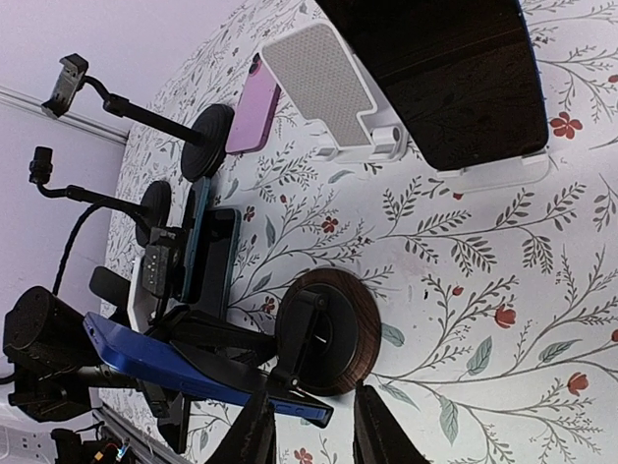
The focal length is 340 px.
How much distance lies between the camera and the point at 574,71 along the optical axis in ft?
0.48

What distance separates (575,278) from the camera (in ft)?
0.44

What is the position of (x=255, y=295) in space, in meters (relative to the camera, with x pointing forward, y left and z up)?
(0.294, 0.047, -0.057)

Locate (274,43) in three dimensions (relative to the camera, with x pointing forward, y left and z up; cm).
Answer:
(18.6, 2.1, 11.7)

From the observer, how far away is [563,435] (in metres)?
0.12

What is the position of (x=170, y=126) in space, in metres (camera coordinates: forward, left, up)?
(0.374, 0.170, 0.129)

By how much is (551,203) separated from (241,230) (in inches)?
10.62

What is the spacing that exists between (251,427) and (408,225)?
0.553ft

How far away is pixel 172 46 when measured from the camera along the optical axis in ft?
1.91

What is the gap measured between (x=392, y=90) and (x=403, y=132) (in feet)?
0.28

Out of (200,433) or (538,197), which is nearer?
(538,197)

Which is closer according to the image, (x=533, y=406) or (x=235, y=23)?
(x=533, y=406)

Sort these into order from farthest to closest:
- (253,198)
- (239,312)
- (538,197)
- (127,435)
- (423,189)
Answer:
(127,435) → (253,198) → (239,312) → (423,189) → (538,197)

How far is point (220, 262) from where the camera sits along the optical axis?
1.080 feet

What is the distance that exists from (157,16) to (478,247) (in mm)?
656

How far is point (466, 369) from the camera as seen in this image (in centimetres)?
16.4

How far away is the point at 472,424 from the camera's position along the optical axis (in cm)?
15.1

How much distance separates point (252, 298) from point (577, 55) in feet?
1.05

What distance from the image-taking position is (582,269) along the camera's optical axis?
0.435ft

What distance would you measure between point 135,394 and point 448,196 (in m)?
0.53

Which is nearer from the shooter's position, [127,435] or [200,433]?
[200,433]

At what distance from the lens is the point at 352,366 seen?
0.20 meters

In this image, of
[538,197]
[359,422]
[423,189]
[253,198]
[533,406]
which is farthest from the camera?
[253,198]
